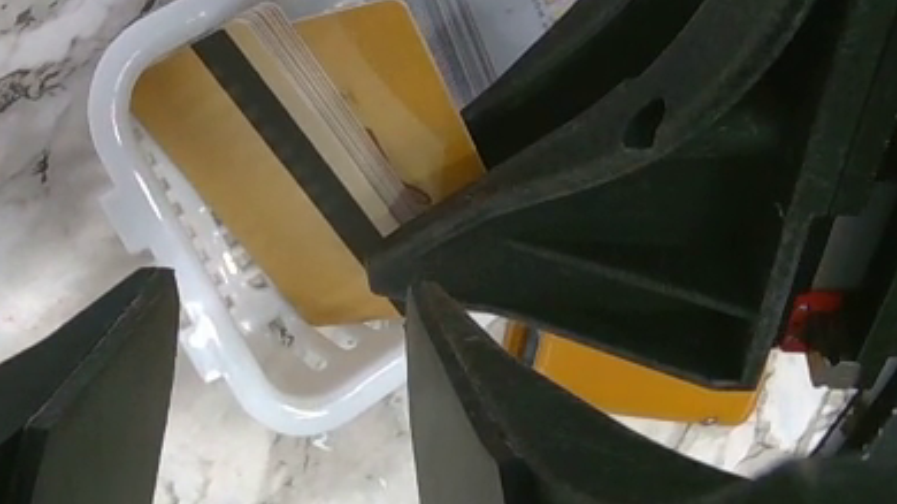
The distance from the gripper fingertips to the white basket at (302, 378) is what?
[A] 6.4 cm
[B] 9.4 cm
Answer: B
